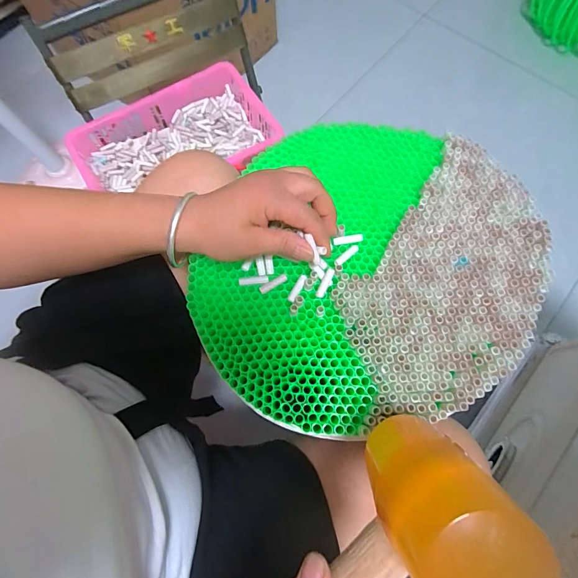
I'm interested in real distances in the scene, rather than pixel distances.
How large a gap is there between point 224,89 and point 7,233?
1.728ft

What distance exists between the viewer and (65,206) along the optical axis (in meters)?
0.283

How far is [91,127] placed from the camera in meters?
0.609

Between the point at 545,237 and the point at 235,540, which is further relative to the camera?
the point at 235,540

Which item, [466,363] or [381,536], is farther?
[466,363]

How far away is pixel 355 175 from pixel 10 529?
0.376m

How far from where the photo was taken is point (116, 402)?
0.354 m

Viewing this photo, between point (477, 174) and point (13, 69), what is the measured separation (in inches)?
55.43

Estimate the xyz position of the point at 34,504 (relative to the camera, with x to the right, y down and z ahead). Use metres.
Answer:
(-0.143, 0.121, 0.199)

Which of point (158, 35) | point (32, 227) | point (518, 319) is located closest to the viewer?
point (32, 227)

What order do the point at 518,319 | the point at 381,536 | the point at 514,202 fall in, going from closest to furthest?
the point at 381,536 < the point at 518,319 < the point at 514,202

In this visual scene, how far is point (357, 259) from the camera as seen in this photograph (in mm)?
342

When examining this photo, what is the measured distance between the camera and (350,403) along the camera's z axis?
0.305 m

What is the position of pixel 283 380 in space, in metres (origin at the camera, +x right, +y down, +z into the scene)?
(-0.005, 0.081, 0.313)

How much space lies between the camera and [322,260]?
337 millimetres

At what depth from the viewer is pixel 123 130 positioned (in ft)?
2.109

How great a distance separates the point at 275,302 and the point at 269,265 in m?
0.035

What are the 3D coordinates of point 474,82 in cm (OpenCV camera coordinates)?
(61.6, -68.4, 118.0)

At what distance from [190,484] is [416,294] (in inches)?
11.11

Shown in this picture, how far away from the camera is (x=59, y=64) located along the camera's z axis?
1.868 ft

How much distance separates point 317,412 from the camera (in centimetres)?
30.4

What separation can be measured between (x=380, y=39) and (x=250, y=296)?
123.8 centimetres
